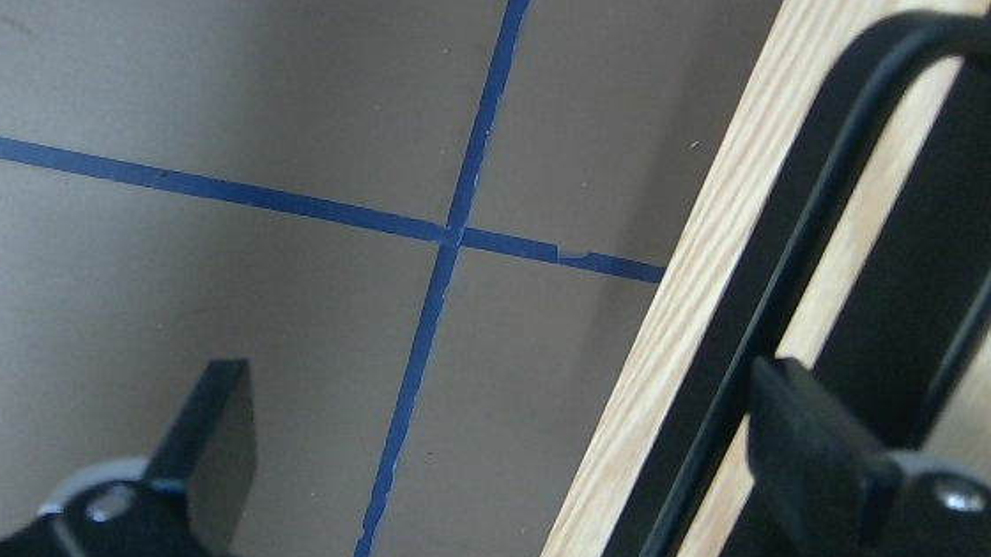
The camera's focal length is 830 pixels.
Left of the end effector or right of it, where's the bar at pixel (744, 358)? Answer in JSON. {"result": "right"}
